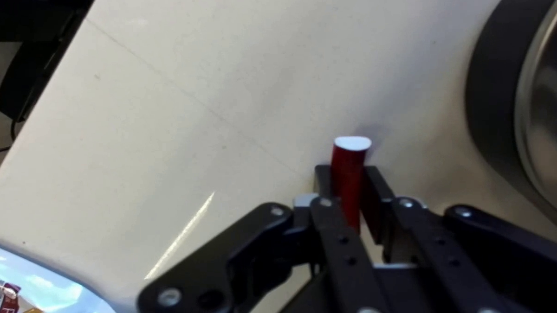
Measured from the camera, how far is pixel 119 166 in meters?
0.170

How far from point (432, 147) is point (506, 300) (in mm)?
103

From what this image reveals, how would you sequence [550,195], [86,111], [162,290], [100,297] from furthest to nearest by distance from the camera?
[100,297] > [86,111] > [550,195] > [162,290]

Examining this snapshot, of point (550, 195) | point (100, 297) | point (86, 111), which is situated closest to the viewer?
point (550, 195)

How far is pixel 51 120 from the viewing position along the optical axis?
0.531ft

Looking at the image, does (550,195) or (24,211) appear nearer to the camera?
(550,195)

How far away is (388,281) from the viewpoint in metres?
0.090

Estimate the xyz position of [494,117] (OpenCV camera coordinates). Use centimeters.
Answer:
(9.1, -1.6, 14.2)

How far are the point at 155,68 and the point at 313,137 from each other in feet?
0.261

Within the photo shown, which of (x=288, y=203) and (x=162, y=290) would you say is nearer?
(x=162, y=290)

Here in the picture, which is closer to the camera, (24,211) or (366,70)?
(366,70)

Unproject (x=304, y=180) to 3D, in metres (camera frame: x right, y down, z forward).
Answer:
(0.013, 0.012, 0.173)

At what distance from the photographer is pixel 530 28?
12.2cm

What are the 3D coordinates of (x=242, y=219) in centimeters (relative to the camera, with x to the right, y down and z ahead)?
(-1.2, 2.2, 11.6)

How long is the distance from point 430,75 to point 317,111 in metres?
0.055

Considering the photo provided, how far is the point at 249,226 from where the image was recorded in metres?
0.111

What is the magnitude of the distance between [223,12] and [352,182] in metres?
0.096

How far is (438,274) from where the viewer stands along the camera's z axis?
0.083m

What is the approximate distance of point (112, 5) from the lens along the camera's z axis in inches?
5.76

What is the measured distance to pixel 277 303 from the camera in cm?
19.9

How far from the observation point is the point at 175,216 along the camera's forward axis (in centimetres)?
17.9

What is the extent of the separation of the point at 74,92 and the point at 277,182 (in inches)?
4.08
